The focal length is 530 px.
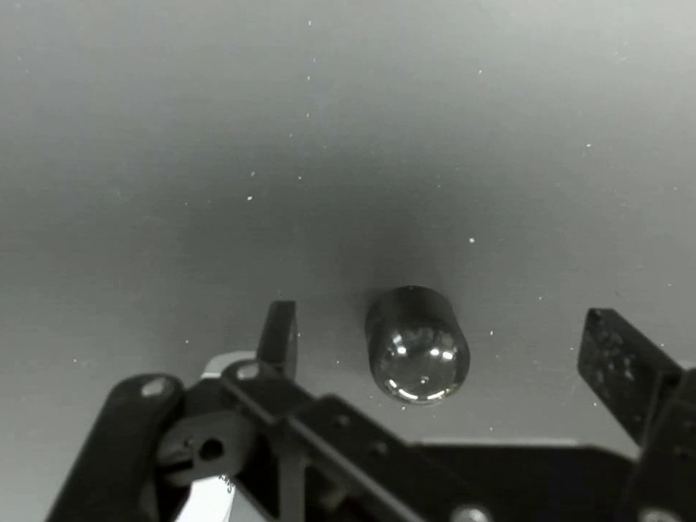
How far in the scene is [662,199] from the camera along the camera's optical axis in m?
0.285

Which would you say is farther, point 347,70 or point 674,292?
point 674,292

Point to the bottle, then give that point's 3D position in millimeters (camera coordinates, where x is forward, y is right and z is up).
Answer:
(210,499), at (276, -72, -125)

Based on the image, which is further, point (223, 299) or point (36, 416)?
point (36, 416)

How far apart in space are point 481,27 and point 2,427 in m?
0.360

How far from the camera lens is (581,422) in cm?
33.9

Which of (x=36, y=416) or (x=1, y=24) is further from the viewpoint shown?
(x=36, y=416)

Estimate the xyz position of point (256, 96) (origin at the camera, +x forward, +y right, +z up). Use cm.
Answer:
(26.0, -4.5, 8.1)

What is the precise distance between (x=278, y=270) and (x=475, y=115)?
0.131 metres

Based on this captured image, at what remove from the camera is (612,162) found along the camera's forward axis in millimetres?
277

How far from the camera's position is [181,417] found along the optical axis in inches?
4.17

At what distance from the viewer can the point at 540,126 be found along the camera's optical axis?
0.269 meters

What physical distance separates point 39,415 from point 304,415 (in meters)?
0.306

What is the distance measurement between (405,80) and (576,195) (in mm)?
109

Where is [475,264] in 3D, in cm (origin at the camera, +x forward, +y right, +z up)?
(29.6, 7.1, -0.2)

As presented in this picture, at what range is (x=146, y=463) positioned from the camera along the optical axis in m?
0.086

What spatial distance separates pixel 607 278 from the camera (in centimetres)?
30.1

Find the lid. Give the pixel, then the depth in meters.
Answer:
(417, 346), 0.261 meters

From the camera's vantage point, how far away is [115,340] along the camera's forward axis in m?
0.309
